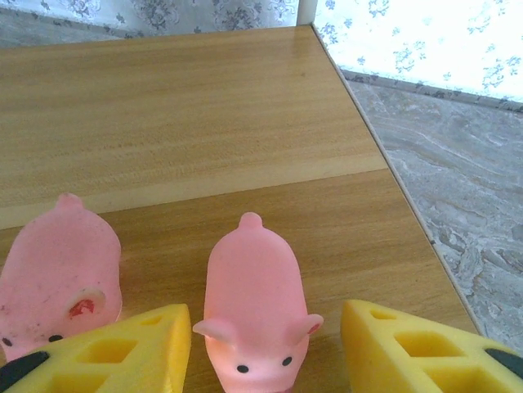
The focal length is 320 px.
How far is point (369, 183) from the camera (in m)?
0.139
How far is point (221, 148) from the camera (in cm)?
14.5
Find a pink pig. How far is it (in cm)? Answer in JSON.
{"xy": [249, 274], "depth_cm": 8.6}
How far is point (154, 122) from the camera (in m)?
0.151
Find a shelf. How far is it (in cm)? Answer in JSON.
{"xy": [204, 106], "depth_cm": 15.9}
